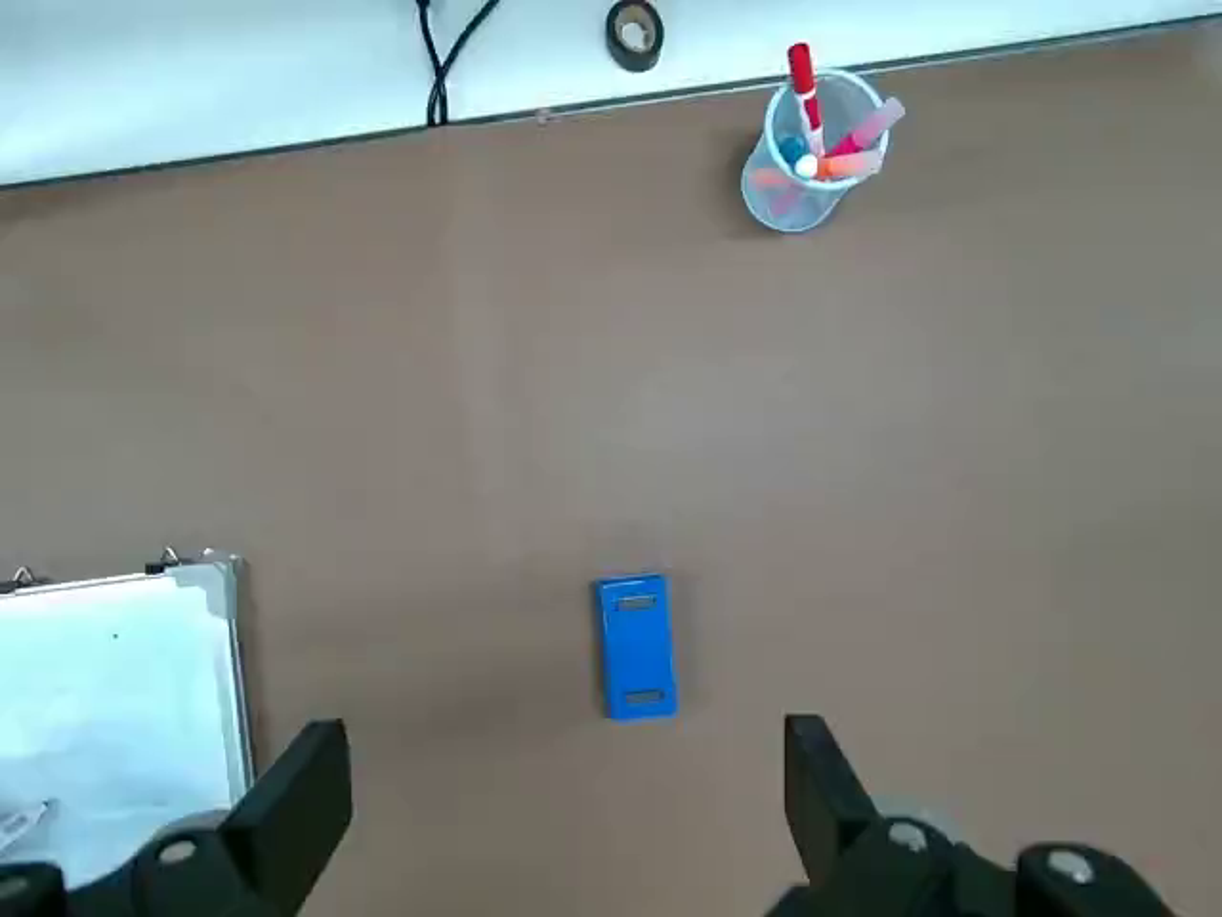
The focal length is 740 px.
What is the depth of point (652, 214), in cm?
61.8
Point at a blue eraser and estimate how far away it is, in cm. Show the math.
Pixel: (634, 610)
Edges: (628, 577), (643, 717)
Apparent span = sqrt((643 - 628)^2 + (717 - 577)^2) = 141 px
True span: about 11.0 cm
Distance = focal length * true span / apparent span = 740 * 11.0 / 141 = 57.7 cm
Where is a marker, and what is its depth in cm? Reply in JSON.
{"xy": [888, 113], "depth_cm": 51.3}
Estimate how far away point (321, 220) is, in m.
0.614
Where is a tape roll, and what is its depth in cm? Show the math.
Pixel: (638, 58)
Edges: (606, 36), (663, 36)
Apparent span = 663 - 606 = 57 px
True span: about 4.8 cm
Distance = focal length * true span / apparent span = 740 * 4.8 / 57 = 62.3 cm
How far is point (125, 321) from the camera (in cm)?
60.8
